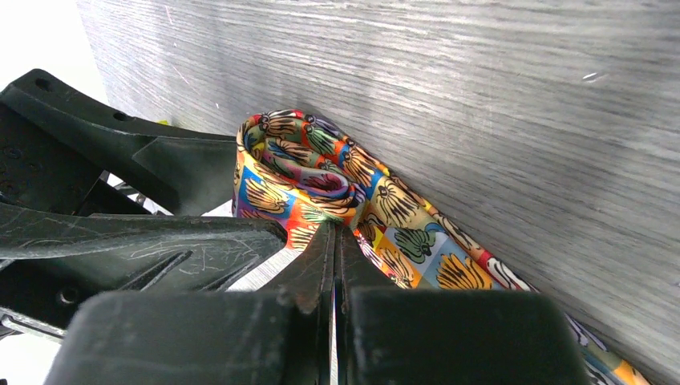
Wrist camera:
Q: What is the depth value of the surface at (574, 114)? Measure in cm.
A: ~8.5cm
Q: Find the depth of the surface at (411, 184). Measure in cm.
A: ~13.0cm
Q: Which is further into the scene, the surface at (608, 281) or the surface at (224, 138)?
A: the surface at (224, 138)
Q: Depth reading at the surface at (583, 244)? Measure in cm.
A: ~9.4cm
